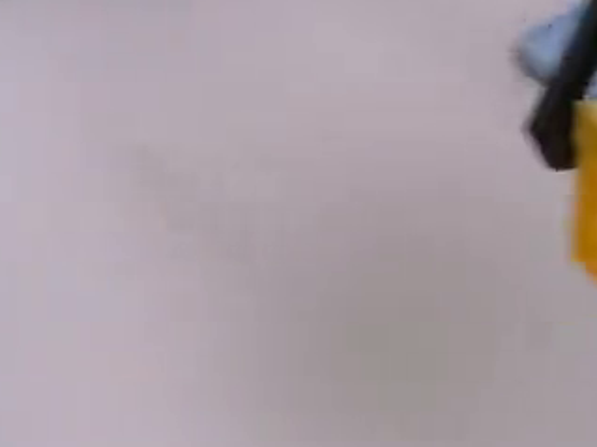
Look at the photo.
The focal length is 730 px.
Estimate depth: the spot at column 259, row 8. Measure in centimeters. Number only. 49.2
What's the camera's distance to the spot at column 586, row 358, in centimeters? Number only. 34.8
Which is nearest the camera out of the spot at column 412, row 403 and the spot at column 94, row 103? spot at column 412, row 403
